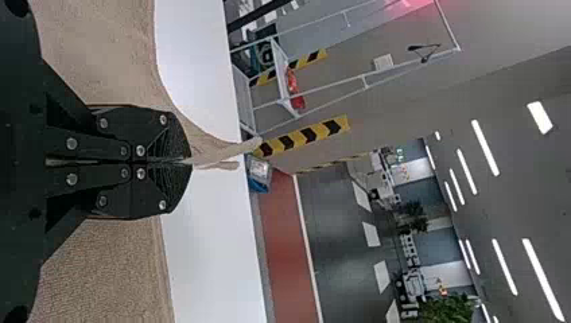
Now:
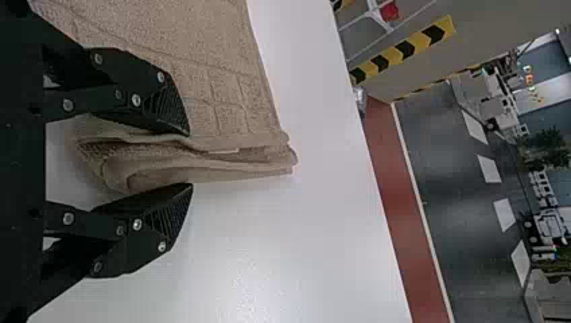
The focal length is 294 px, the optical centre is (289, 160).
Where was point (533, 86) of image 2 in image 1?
[404, 165]
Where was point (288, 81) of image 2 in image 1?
[193, 265]
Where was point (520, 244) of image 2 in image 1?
[393, 303]
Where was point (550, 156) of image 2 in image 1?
[414, 222]
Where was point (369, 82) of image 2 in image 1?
[275, 157]
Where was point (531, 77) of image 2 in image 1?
[402, 158]
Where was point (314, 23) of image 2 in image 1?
[226, 183]
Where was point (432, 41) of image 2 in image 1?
[331, 132]
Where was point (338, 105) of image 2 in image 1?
[240, 269]
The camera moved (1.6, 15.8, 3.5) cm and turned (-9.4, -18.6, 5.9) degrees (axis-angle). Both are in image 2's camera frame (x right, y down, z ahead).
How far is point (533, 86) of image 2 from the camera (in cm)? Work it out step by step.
Match in image 1: (404, 165)
Lens distortion: small
Corrected for the turn = (404, 165) rotated by (9.4, 18.6, -5.9) degrees = (536, 91)
Disparity in y = 91 - 86 = 5 px, too small to triangulate
Estimated depth ≈ 967.5 cm
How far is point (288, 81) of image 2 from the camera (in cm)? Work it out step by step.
Match in image 1: (193, 265)
Lens distortion: small
Corrected for the turn = (193, 265) rotated by (9.4, 18.6, -5.9) degrees = (301, 213)
Disparity in y = 213 - 81 = 132 px
Pixels from centre = 213 - 160 = 53 px
Depth = (focal length · move down - pixels from centre · move ahead) / disparity = (294 · 15.8 - 53 · 3.5) / 132 = (4645.2 - 185.5) / 132 = 4459.7 / 132 = 33.8 cm
